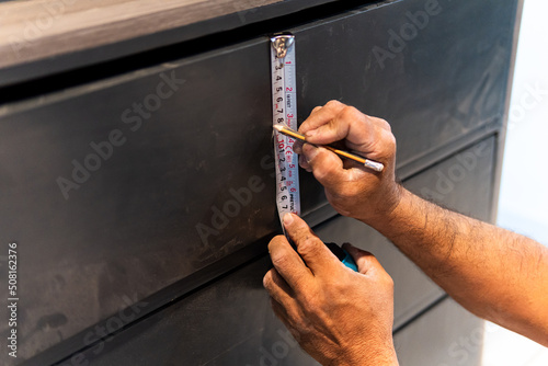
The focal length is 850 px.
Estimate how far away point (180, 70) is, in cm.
74.2
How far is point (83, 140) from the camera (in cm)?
71.1
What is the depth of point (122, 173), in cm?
74.0
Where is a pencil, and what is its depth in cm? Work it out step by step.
Pixel: (331, 148)
Endpoints: (273, 126), (384, 168)
Size in pixels = √((384 - 273)² + (168 - 126)²) = 119 px
True size ≈ 11.2 cm
Depth = focal length · true size / size in pixels = 850 · 11.2 / 119 = 80.0 cm
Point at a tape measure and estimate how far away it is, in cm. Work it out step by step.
Pixel: (286, 141)
Endpoints: (273, 38), (347, 266)
Size in pixels = √((347 - 273)² + (266 - 38)²) = 240 px
True size ≈ 23.4 cm
Depth = focal length · true size / size in pixels = 850 · 23.4 / 240 = 82.9 cm
